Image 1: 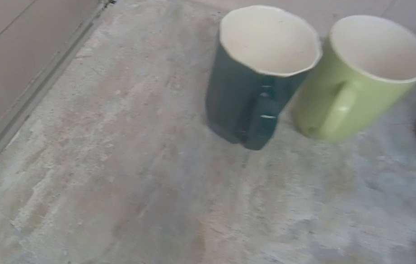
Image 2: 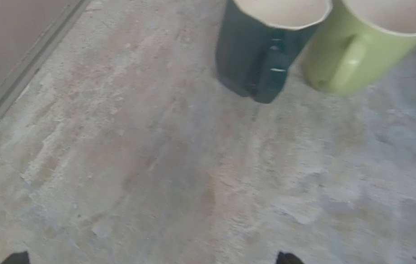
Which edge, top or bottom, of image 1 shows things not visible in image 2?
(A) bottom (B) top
(B)
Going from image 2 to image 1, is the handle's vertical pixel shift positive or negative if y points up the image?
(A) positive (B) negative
(B)
